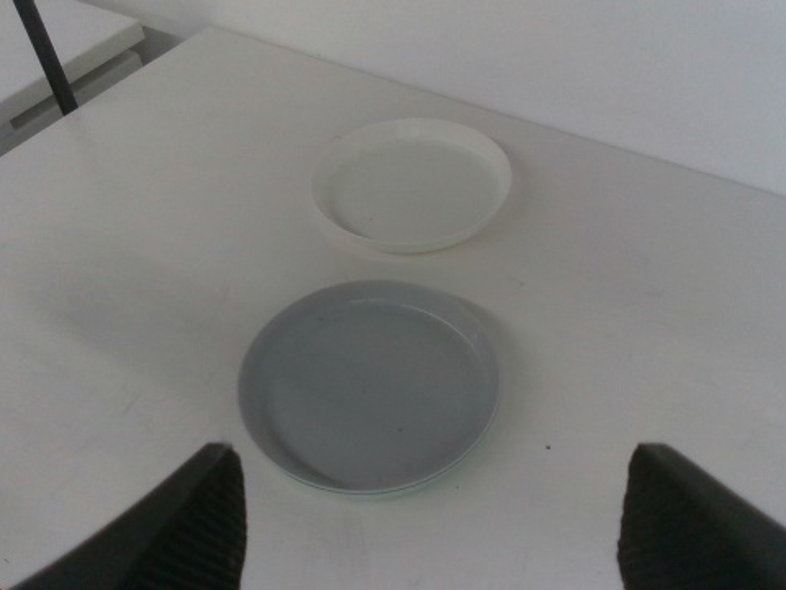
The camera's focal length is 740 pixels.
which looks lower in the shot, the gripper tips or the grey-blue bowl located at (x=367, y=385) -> The gripper tips.
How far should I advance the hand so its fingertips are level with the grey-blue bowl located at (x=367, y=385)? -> 0.380 m.
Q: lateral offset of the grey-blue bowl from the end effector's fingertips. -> 0.029 m to the left.
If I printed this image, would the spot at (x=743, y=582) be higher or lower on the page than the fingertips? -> Lower.
